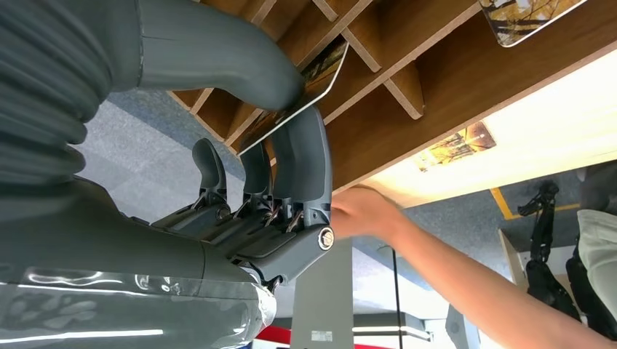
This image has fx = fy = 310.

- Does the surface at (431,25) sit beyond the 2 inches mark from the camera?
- yes
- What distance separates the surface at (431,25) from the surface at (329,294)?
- 40.6 inches
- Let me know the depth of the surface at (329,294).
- 41.0 inches
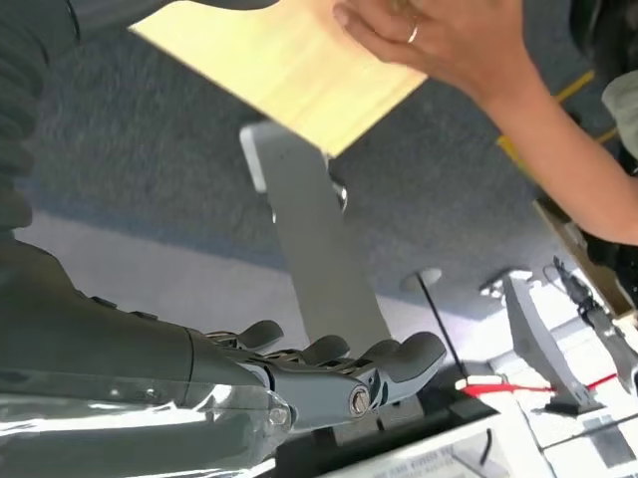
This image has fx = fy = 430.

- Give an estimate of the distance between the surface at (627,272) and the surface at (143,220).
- 73.1 inches
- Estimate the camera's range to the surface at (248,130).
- 55.5 inches
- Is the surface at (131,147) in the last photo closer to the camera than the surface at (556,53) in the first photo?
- no
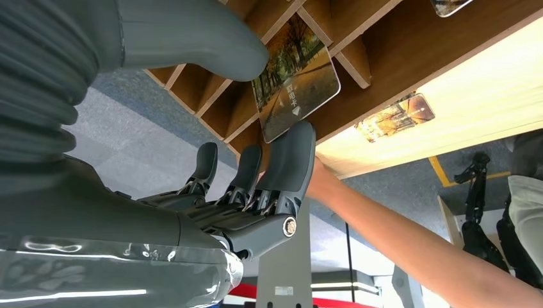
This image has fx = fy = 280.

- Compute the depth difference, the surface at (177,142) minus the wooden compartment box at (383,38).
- 63.3 inches
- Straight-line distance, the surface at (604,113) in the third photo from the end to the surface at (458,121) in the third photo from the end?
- 11.0 inches
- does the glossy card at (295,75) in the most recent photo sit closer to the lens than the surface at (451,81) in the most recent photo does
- yes
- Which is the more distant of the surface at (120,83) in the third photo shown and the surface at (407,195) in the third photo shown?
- the surface at (407,195) in the third photo shown
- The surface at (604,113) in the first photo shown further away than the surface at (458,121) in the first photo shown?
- yes
